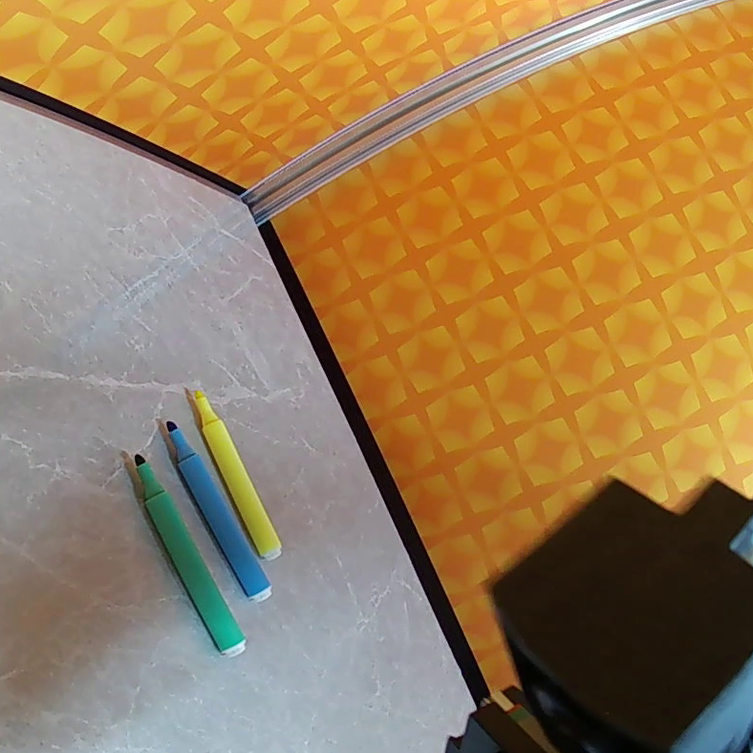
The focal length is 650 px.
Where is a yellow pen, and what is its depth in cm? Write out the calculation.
Pixel: (215, 432)
Opposite edges: (195, 391), (274, 557)
Span in the image = √((274 - 195)² + (557 - 391)²) = 184 px
Physical span ≈ 12.2 cm
Depth = focal length × physical span / span in the image = 650 × 12.2 / 184 = 43.1 cm
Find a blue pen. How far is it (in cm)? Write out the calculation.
Pixel: (211, 503)
Opposite edges: (167, 422), (264, 598)
Span in the image = √((264 - 167)² + (598 - 422)²) = 201 px
Physical span ≈ 12.3 cm
Depth = focal length × physical span / span in the image = 650 × 12.3 / 201 = 39.8 cm
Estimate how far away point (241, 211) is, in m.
0.661
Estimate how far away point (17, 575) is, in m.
0.248
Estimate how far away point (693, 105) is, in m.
0.563
